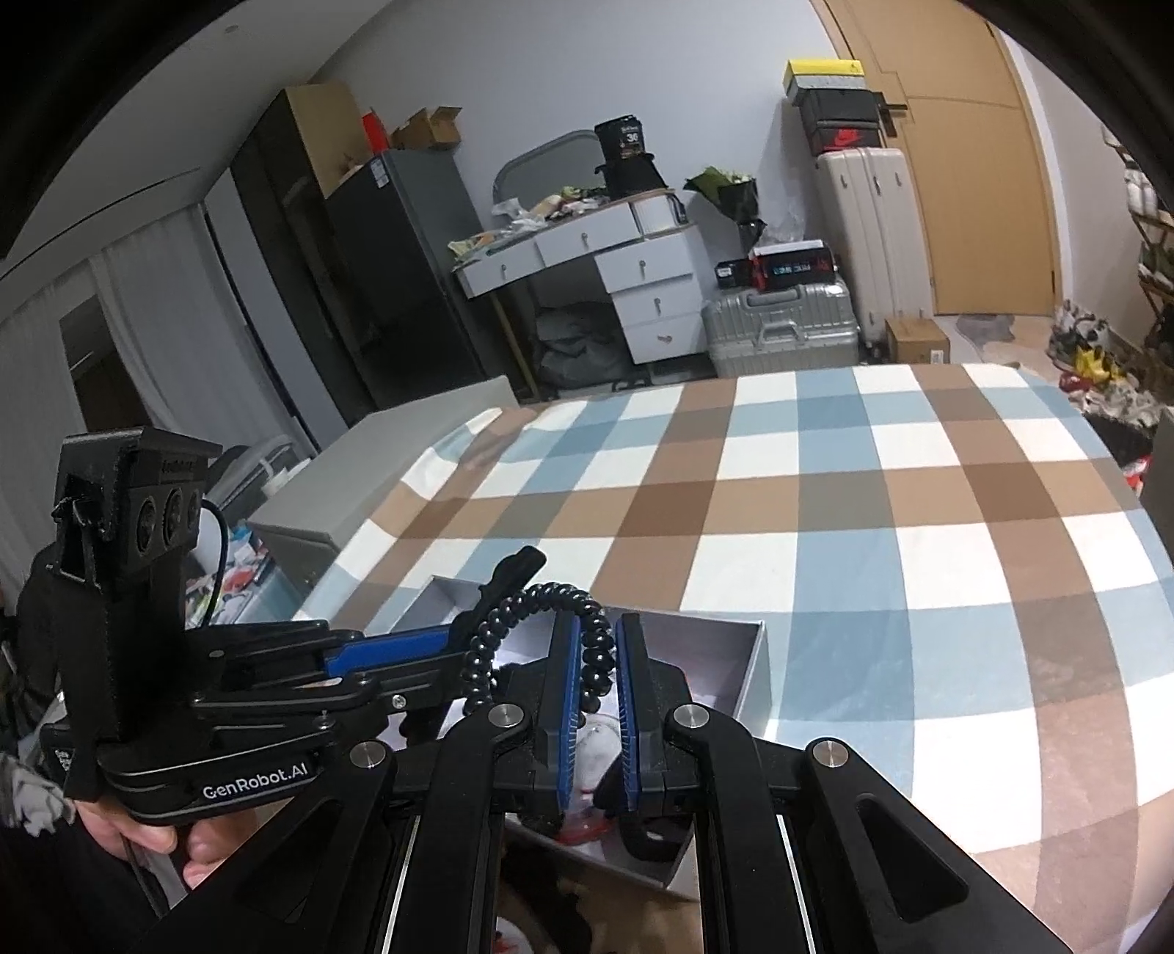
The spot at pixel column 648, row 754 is 118 millimeters above the table.
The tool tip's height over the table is 95 millimeters.
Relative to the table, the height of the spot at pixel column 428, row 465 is 23 millimeters.
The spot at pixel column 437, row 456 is 24 millimeters above the table.
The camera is 193 millimeters above the table.
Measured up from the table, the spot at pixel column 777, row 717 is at 0 millimeters.
